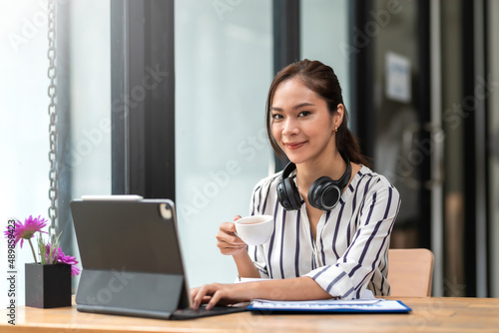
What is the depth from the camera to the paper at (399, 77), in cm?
386.9
